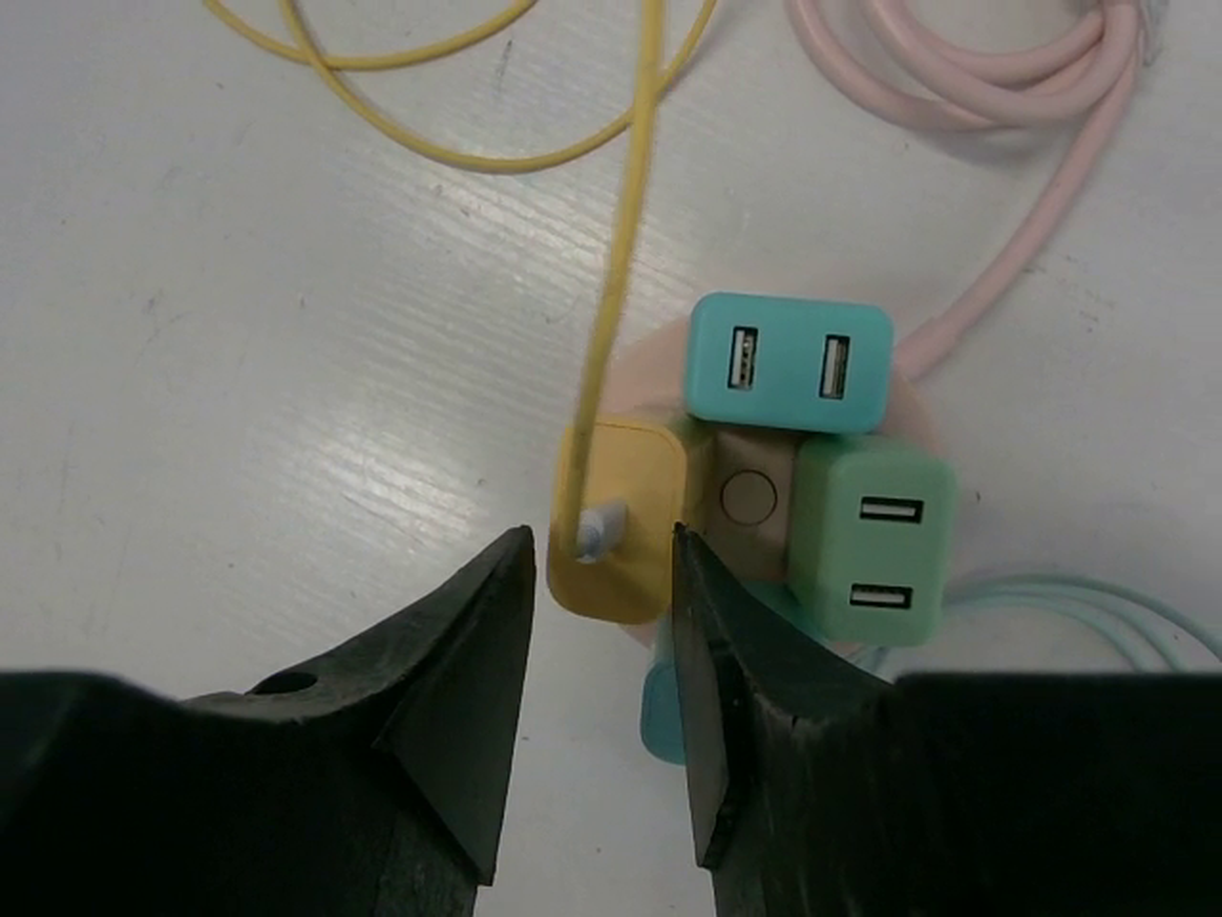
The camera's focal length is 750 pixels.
Q: Does nudging the green charger on its left side, as the camera sees it, move it closer or farther, relative to the yellow plug located at [652, 463]?
A: farther
Q: If a cloth were dragged sideways across the view toward the left, which would be the final one it met, the green charger or the yellow plug located at [652, 463]?
A: the yellow plug
